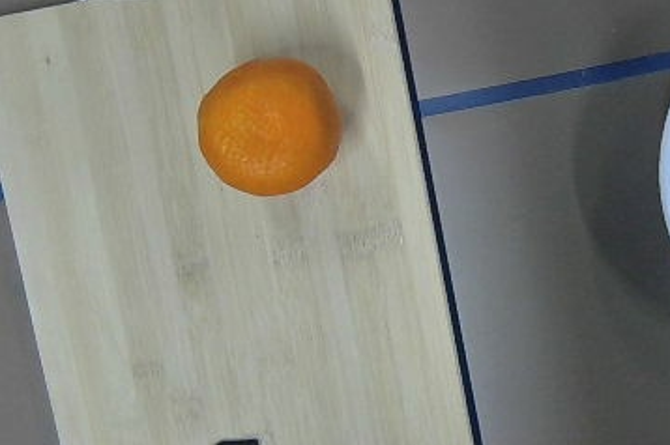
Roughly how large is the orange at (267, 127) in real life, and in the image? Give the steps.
True size: about 6.9 cm
Opposite edges: (207, 158), (332, 95)
Apparent size = sqrt((332 - 207)^2 + (158 - 95)^2) = 140 px
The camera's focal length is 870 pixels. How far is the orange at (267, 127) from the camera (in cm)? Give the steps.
Distance from the camera = focal length * true size / apparent size = 870 * 6.9 / 140 = 42.9 cm
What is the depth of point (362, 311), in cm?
50.2
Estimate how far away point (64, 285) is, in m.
0.507
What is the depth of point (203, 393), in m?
0.510
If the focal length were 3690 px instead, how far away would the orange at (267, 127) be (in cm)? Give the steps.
Distance from the camera = focal length * true size / apparent size = 3690 * 6.9 / 140 = 181.9 cm
